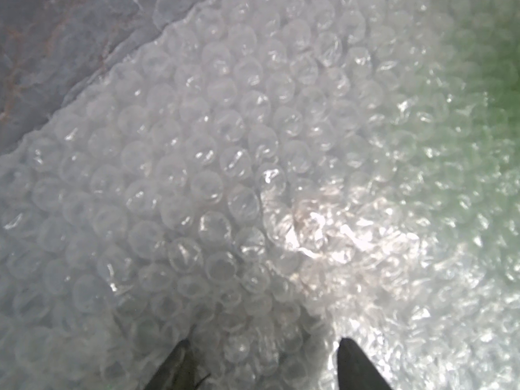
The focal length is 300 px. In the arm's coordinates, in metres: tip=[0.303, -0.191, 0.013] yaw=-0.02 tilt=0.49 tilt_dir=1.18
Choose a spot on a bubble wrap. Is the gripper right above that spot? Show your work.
Bubble wrap: pixel (326, 170)
Where the gripper would land: (262, 339)
Gap right in the picture ≈ 0.022 m
Gap up in the picture ≈ 0.053 m
Picture right, in the arm's axes = (cos(yaw), sin(yaw)) = (cos(-0.02), sin(-0.02)) = (1.000, -0.020)
Picture up, in the arm's axes = (-sin(yaw), cos(yaw)) = (0.020, 1.000)
Move = gap right * picture right + gap up * picture up = 0.022 * (1.000, -0.020) + 0.053 * (0.020, 1.000) = (0.023, 0.053) m
Target = tip + move = (0.303, -0.191) + (0.023, 0.053) = (0.326, -0.138) m
Length of the move = sqrt(0.023^2 + 0.053^2) = 0.058 m
Lined up (within 0.02 m)? 0.058 >= 0.02, so no
